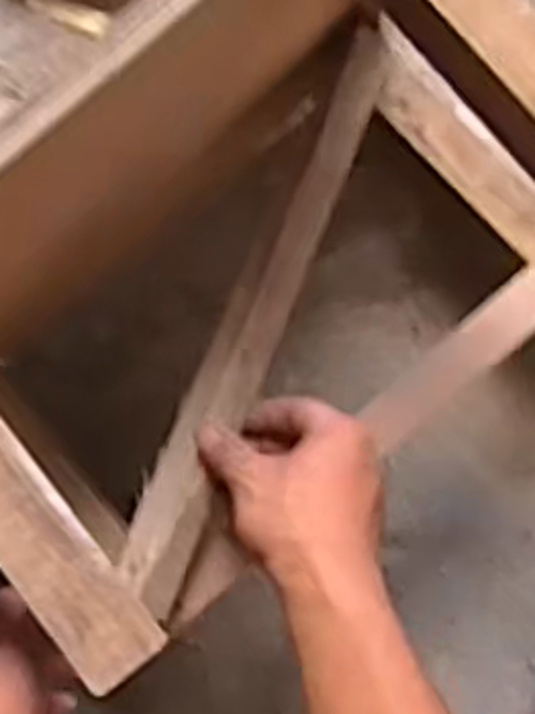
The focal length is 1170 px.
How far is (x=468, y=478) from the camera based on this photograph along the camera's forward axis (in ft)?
2.325

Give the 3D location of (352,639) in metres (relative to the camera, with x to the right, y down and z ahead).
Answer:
(0.032, 0.110, 0.459)

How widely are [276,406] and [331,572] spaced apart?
13.1 cm

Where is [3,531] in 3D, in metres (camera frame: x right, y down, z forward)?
(-0.112, 0.074, 0.483)

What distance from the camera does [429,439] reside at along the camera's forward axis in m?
0.707

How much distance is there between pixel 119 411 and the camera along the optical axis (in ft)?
2.410

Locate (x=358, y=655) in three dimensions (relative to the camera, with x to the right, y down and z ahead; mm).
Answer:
(34, 114, 452)

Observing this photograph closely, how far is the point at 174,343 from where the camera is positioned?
0.736 meters

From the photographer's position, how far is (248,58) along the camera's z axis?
0.622 meters

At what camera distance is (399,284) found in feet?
2.352

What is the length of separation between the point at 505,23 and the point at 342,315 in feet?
0.852

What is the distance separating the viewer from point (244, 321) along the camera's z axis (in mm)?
628

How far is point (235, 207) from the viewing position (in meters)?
0.717

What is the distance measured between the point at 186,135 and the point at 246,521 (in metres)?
0.227

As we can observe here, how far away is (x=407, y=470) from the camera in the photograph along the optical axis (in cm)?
70.7
